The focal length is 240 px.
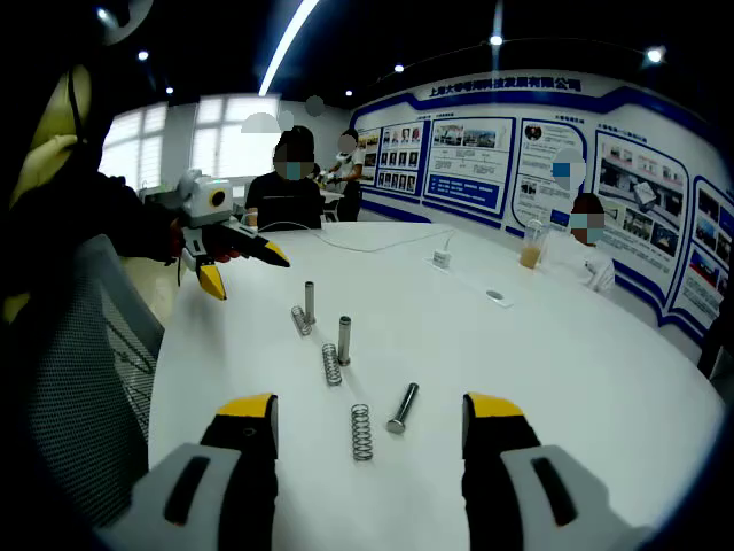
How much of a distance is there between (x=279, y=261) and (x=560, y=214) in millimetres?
2167

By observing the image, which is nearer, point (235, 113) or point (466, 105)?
point (466, 105)

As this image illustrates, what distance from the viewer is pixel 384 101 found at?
3.232 m

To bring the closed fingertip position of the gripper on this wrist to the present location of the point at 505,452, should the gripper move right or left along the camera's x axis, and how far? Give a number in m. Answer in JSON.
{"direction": "right", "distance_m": 0.036}

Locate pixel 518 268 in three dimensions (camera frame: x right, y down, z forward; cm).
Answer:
(50.5, -5.3, 71.5)

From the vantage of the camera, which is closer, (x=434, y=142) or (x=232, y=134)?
(x=434, y=142)

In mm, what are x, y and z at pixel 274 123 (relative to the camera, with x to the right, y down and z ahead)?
(-1824, -3022, 3567)

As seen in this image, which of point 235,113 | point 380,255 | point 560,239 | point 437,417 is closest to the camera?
point 437,417

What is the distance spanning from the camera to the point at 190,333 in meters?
0.250

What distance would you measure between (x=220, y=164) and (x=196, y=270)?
455.7 cm

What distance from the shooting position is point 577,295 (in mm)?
559

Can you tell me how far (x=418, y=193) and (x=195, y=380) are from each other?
323.6 cm

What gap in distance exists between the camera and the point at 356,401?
21.2cm

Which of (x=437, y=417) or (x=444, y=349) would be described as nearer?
(x=437, y=417)

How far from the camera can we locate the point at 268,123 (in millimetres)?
3510

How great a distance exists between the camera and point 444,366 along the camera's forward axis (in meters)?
0.267

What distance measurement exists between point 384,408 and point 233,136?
15.836ft

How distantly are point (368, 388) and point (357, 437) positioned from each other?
61mm

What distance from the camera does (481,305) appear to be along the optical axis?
42.5 centimetres

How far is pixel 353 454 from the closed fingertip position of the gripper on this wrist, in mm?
83

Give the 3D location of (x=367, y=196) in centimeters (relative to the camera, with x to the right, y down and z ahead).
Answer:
(-6.6, -153.9, 410.7)

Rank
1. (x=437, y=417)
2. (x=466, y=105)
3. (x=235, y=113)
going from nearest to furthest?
1. (x=437, y=417)
2. (x=466, y=105)
3. (x=235, y=113)

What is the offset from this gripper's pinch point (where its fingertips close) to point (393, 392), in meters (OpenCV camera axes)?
(0.019, 0.048, 0.102)

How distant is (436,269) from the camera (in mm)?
581

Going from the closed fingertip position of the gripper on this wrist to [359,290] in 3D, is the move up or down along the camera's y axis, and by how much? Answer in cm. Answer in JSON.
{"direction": "up", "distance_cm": 4.9}

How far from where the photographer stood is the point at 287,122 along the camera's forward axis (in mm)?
3698

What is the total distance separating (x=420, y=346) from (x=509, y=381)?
5.00 inches
